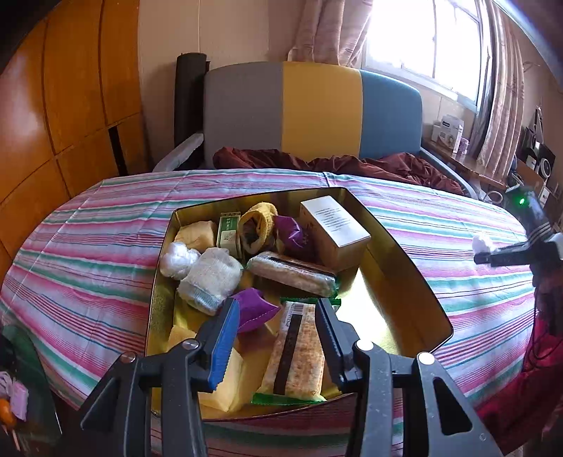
Distance, the long wrapped snack bar at (297, 355) to the maroon blanket at (334, 163)? Use centimetres. approx 48.6 cm
Estimate how far from the lens the small green box at (229, 234) is. Use centimetres. The small green box at (229, 234) sits about 28.0 cm away.
From the camera, how far is the gold tin at (415, 306)? Use centimetres. Estimated at 20.7 cm.
In this image, which is closer: the spot at pixel (339, 178) or the purple pouch at (255, 311)? The purple pouch at (255, 311) is nearer.
does the camera sit more than 100 cm from the maroon blanket at (334, 163) no
If I'm looking through this camera, how far away is the yellow knitted roll at (259, 225)? Use centimetres. Approximately 26.4 cm.
Depth to the tan carton at (334, 232), please. Use centimetres. The depth is 24.8 cm.
Please compute the straight-line distance between the tan carton at (334, 232) and the small green box at (229, 234). Use centimetres. They're about 13.4 cm apart.
